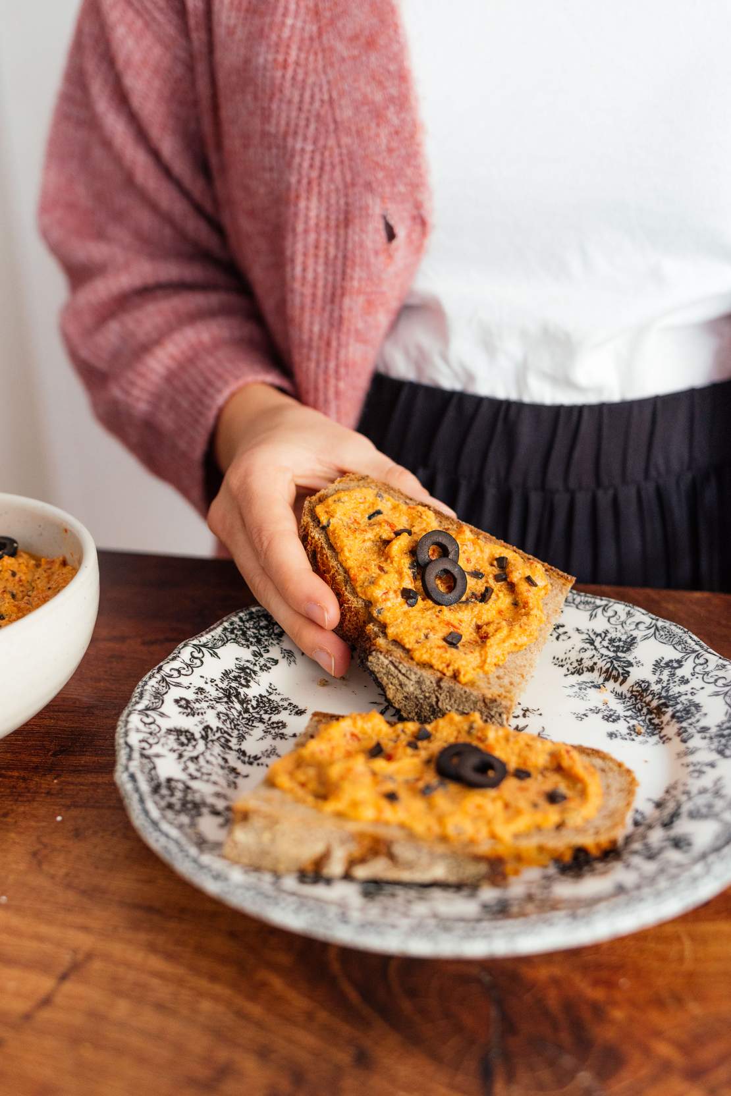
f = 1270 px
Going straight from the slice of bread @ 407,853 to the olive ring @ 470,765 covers 4.0 cm.
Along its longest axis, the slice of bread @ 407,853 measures 13.0 cm.
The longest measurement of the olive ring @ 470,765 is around 2.5 cm.
